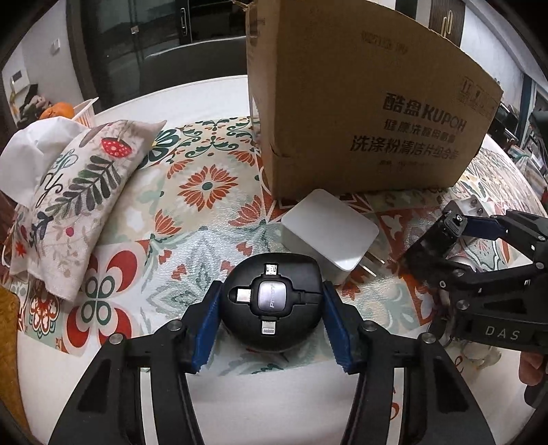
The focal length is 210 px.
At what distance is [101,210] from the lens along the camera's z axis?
0.429 feet

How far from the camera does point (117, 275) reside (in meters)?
0.128

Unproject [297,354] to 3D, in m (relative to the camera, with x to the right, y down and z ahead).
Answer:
(0.015, 0.069, 0.104)

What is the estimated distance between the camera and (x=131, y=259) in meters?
0.136

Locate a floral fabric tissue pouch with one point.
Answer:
(75, 192)

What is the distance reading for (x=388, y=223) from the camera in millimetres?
157

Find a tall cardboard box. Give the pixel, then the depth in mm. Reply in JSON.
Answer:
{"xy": [360, 103], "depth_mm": 100}

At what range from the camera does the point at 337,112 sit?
0.105m

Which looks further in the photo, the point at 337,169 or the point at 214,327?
the point at 337,169

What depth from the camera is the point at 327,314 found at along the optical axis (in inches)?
3.76

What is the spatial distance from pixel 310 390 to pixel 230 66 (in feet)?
2.195

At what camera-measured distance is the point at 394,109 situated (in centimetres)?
10.3

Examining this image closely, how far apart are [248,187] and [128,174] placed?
12.5 centimetres

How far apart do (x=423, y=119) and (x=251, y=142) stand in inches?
6.85

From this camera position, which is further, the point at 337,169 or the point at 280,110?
the point at 337,169

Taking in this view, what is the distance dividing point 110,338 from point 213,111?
0.318 meters

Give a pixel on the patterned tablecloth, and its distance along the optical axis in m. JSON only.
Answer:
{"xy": [192, 212], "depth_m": 0.161}

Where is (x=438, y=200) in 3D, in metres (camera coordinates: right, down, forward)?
(0.184, -0.035, 0.176)

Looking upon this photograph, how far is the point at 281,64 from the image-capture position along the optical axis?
7.8 cm

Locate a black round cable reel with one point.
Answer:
(274, 329)

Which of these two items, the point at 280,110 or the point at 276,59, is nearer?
the point at 276,59

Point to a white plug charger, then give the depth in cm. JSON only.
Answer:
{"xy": [329, 233], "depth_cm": 12.4}
